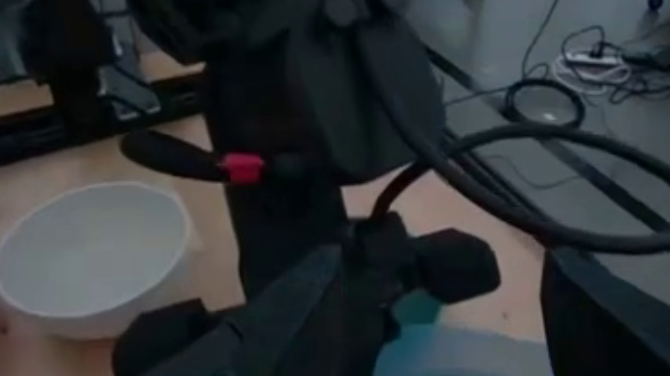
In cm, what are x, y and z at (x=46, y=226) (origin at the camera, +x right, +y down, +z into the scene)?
(-25.0, 3.3, 53.8)

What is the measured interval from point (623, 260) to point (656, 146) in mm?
599

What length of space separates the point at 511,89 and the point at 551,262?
2.20 metres

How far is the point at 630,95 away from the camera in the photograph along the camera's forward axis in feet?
7.03

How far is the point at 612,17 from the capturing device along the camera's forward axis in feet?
8.75

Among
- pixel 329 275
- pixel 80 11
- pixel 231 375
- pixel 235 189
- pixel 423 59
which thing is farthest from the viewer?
pixel 80 11

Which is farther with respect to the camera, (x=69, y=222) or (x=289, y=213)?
(x=69, y=222)

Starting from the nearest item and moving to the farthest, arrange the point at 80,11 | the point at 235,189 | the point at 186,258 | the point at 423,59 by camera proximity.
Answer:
the point at 423,59 → the point at 235,189 → the point at 186,258 → the point at 80,11

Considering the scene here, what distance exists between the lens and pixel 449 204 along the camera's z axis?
642mm

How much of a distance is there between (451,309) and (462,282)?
25.9cm

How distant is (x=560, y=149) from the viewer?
1886mm

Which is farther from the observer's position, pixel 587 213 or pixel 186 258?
pixel 587 213

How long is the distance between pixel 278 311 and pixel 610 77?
2.48 meters

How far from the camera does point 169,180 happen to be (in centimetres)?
67.7

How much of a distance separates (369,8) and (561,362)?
0.542 ft

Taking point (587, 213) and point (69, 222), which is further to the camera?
point (587, 213)

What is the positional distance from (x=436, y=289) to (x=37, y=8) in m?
0.50

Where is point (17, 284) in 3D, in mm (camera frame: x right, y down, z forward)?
(-254, 77, 497)

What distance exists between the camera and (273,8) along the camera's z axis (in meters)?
0.23

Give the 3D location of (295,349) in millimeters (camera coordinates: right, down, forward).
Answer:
(-5, 19, 73)

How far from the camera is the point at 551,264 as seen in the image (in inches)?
3.82

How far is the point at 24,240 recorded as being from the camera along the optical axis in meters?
0.52

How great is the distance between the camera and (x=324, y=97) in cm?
21.3
